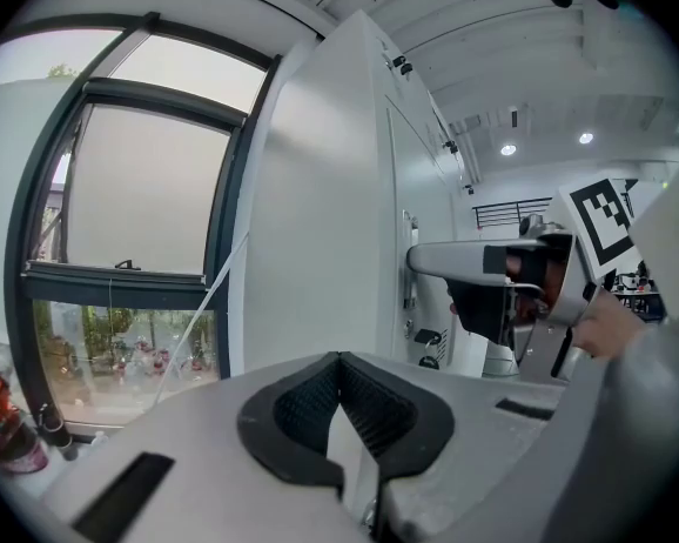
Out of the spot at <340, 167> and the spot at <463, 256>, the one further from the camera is the spot at <340, 167>.
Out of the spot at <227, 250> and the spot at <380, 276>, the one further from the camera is the spot at <227, 250>.
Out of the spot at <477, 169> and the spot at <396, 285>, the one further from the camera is the spot at <477, 169>.
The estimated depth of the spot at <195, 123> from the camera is 521 millimeters.
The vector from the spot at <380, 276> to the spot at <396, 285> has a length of 28 millimeters.
